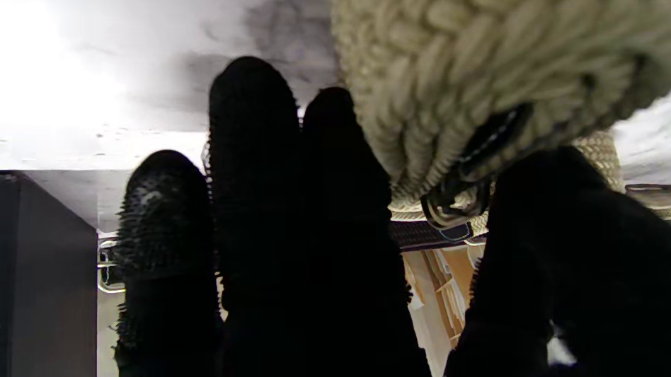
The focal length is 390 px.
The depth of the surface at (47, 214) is 17.3 centimetres.
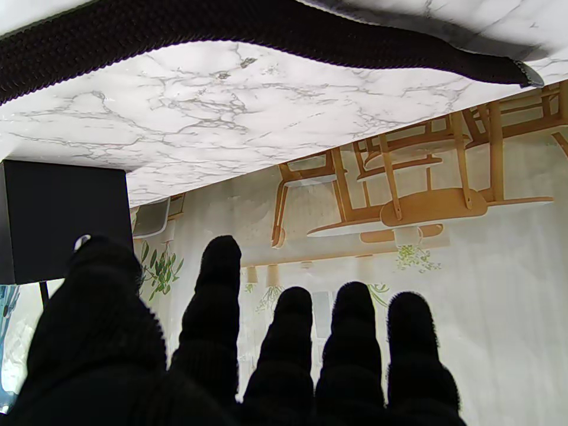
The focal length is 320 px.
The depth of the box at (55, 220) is 39.3 centimetres.
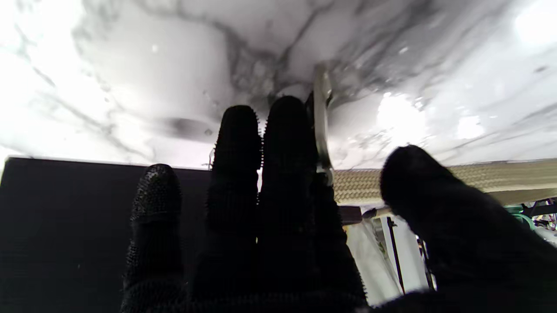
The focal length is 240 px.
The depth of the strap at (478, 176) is 24.4 centimetres.
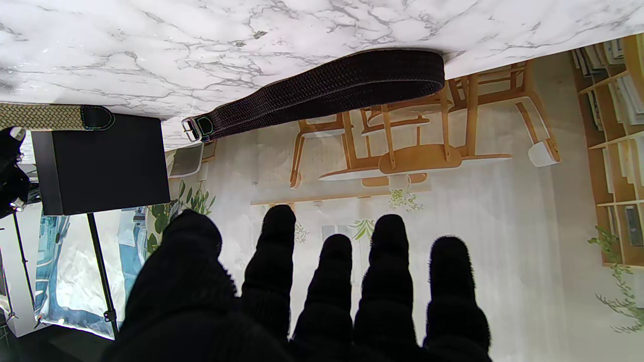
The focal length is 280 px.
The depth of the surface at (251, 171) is 82.6 centimetres.
